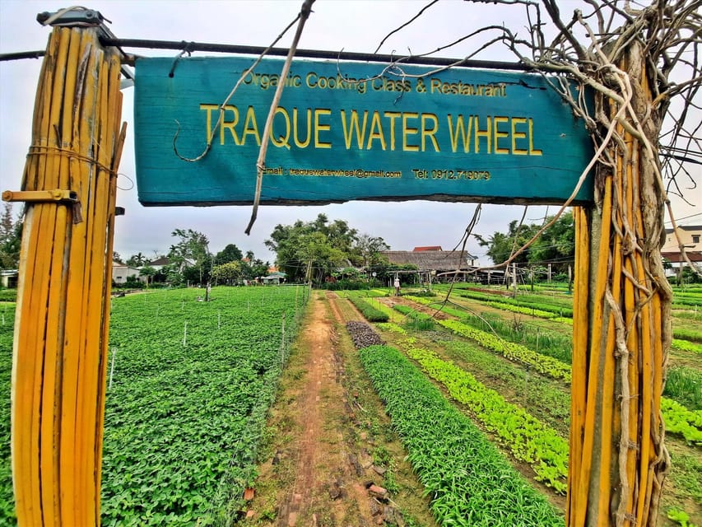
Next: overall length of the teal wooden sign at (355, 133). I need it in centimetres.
151 cm

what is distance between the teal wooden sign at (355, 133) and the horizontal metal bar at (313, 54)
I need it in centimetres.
29 cm

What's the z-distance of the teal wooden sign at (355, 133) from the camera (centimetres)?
126 cm

